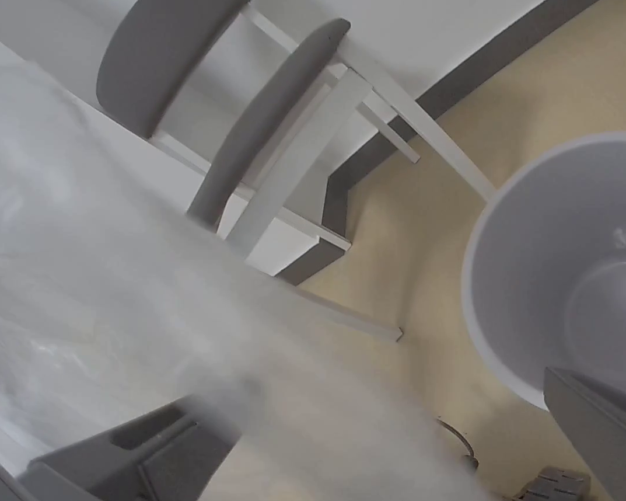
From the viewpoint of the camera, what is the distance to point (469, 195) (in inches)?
22.81

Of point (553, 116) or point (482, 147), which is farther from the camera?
point (482, 147)

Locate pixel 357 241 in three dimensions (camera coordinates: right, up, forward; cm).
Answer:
(12.9, 2.6, 88.8)

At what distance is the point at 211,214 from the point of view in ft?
1.23

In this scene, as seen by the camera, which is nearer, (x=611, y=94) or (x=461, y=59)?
(x=611, y=94)

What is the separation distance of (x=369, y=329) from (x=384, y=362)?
0.337ft

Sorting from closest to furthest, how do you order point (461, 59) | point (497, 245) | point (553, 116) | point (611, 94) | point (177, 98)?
1. point (497, 245)
2. point (611, 94)
3. point (553, 116)
4. point (461, 59)
5. point (177, 98)

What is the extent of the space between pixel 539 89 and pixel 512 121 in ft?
0.36

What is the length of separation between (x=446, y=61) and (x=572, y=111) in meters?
0.38

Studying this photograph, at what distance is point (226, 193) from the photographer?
1.193ft

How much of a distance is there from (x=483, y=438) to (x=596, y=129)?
57.1cm

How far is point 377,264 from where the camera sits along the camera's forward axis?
2.487 feet

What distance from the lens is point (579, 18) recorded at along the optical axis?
43.9 cm

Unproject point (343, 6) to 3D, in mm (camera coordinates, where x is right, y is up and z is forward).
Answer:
(39, 593, 606)

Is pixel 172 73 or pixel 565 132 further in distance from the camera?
pixel 172 73

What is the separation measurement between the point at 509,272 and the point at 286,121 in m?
0.31

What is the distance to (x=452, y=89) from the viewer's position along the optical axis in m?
0.72

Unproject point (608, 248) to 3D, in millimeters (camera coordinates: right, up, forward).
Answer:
(363, -5, 259)

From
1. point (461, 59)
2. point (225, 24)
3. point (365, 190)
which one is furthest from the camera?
point (365, 190)

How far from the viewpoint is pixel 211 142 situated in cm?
75.4

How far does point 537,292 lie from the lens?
0.29 m

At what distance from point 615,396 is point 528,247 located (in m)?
0.28

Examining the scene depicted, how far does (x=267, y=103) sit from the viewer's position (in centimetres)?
33.1
